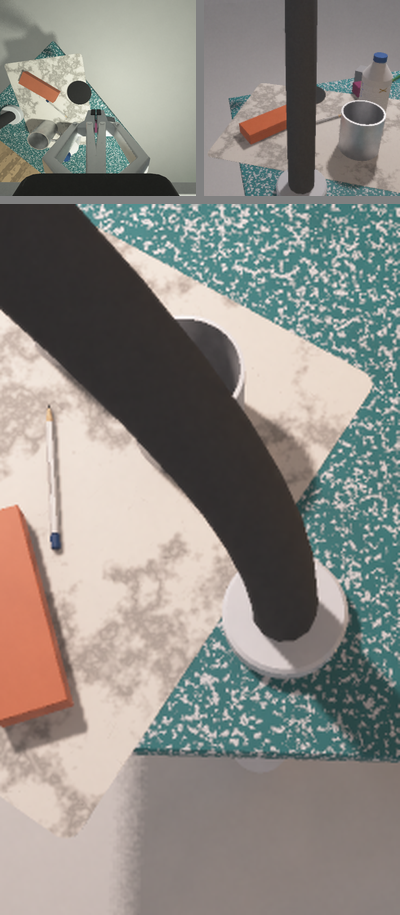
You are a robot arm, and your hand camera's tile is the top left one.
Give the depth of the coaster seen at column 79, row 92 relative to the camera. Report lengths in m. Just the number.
0.430

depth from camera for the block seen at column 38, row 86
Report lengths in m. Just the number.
0.401

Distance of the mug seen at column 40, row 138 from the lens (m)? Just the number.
0.459

